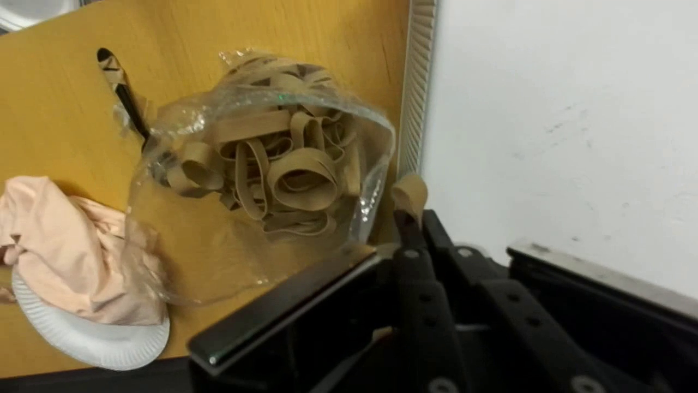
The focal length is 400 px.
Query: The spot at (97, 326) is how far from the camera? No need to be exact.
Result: It's 57 centimeters away.
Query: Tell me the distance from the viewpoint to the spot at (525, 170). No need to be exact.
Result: Maybe 26 centimeters.
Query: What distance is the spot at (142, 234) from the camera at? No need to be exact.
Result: The depth is 48 centimeters.
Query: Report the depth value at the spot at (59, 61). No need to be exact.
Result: 43 centimeters, roughly.
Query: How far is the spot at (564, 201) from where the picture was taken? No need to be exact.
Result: 27 centimeters or so.
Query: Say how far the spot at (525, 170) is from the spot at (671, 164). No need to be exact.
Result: It's about 9 centimeters.
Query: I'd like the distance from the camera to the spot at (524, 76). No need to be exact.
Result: Looks like 24 centimeters.
